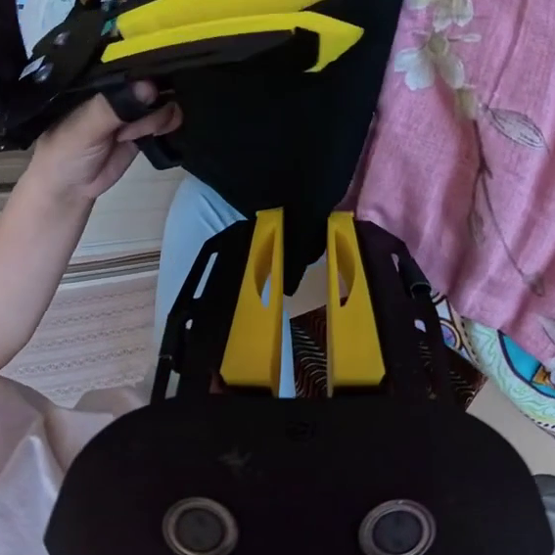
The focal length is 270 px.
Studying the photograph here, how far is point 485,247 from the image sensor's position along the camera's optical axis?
0.087 m

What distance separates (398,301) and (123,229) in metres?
1.491

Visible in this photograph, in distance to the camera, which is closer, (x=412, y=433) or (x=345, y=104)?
(x=412, y=433)

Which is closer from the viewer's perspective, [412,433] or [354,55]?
[412,433]

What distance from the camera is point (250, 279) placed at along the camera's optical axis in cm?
8.8

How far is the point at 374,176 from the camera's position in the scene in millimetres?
118

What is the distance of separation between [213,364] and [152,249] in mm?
1616

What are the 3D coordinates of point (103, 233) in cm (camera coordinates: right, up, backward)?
(-87.3, 17.7, -122.1)

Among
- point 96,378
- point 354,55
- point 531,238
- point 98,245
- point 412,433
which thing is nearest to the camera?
point 412,433

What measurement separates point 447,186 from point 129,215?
1.459 meters

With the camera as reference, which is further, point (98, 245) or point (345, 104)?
point (98, 245)

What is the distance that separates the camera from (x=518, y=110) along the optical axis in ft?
0.191

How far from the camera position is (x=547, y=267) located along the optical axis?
0.227ft

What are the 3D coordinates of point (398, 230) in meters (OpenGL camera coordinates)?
(0.058, 0.021, -0.122)

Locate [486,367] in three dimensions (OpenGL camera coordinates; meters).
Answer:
(0.104, -0.053, -0.115)

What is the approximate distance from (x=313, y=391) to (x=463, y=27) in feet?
1.215

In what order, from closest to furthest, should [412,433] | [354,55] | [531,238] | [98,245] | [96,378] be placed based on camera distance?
[412,433], [531,238], [354,55], [96,378], [98,245]

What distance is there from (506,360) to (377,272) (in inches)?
3.54

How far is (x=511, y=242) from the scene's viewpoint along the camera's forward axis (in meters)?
0.078

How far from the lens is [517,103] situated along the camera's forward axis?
0.057 meters

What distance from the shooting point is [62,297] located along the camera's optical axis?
46.20 inches

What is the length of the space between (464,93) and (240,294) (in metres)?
0.109

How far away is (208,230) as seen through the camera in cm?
32.9
